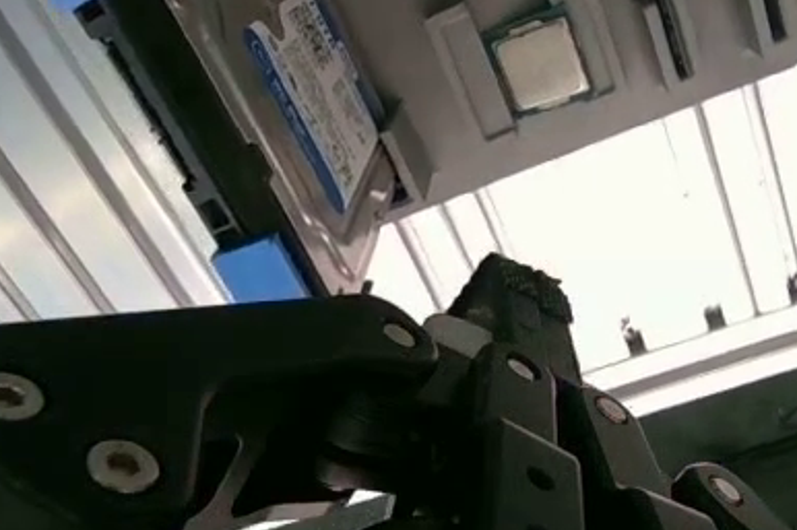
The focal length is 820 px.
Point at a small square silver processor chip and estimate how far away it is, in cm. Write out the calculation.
Pixel: (539, 60)
Endpoints: (526, 23), (554, 105)
Size in the image = √((554 − 526)² + (105 − 23)²) = 87 px
Physical size ≈ 3.3 cm
Depth = focal length × physical size / size in the image = 820 × 3.3 / 87 = 31.1 cm
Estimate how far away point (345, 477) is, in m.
0.11
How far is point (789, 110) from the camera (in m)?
0.34
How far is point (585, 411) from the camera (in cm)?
12.5
